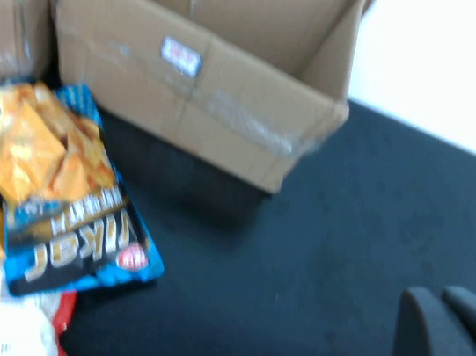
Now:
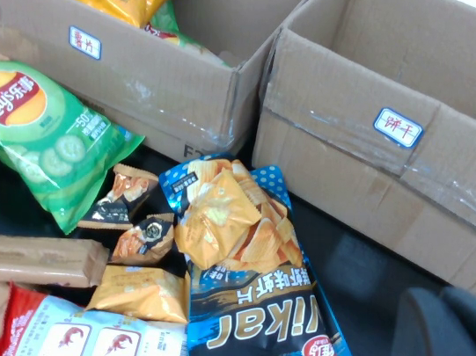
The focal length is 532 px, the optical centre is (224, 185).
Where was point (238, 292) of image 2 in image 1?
[52, 222]
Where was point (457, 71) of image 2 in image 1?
out of view
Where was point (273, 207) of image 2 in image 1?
[81, 132]
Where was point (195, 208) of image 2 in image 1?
[1, 143]
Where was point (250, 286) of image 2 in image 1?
[63, 215]
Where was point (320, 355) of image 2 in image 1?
[133, 263]
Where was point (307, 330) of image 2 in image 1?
[120, 244]
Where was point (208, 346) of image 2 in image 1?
[27, 278]
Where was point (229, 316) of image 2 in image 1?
[43, 247]
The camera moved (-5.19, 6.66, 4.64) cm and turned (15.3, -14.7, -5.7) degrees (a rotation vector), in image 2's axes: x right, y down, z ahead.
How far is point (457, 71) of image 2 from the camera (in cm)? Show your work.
Same point in image 1: out of view, so can't triangulate
Depth ≈ 58.9 cm
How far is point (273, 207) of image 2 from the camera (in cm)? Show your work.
Same point in image 1: (81, 132)
Lens distortion: small
Without the rotation = (81, 132) rotated by (-15.3, 14.7, 5.7) degrees = (220, 268)
Disparity in y = 268 - 207 = 61 px
Pixels from centre = 268 - 185 = 83 px
Depth = (focal length × move down - pixels from centre × move ahead) / disparity = (532 × 6.66 - 83 × 4.64) / 61 = (3543.12 - 385.12) / 61 = 3158 / 61 = 51.8 cm
